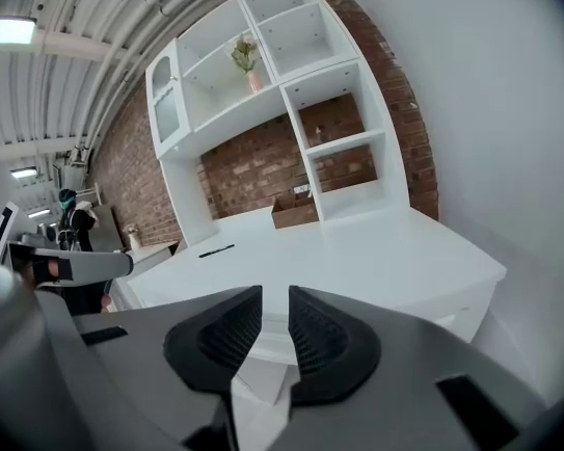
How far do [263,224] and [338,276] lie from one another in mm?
580

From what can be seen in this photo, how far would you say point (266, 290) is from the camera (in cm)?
28.5

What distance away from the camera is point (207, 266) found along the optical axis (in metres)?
0.47

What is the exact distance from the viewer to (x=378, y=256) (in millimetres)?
273

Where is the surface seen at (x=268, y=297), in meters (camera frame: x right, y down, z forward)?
(-0.023, 0.126, 0.263)

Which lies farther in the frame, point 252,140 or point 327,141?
point 252,140

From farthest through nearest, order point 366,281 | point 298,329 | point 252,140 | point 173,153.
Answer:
point 252,140 > point 173,153 > point 366,281 > point 298,329

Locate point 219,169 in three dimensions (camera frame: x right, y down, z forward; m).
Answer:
(-0.405, -0.357, 0.932)

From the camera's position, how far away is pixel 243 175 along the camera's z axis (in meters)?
0.89

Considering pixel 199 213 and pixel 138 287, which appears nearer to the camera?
pixel 138 287

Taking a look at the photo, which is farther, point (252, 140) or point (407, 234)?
point (252, 140)

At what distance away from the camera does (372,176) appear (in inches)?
27.25

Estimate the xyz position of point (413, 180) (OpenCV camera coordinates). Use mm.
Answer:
(667, -211, 640)

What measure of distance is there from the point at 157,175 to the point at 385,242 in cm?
165.5

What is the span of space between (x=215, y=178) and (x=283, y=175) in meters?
0.47

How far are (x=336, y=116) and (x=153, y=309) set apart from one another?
881 mm

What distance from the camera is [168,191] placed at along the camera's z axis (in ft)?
2.33

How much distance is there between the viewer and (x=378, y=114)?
380 millimetres

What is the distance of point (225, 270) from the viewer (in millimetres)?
410

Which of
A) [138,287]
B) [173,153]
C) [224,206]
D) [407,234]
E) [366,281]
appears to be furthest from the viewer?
[224,206]

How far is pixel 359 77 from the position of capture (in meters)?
0.37

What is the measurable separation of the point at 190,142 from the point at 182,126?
0.10 metres

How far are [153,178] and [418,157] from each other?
197.8 cm
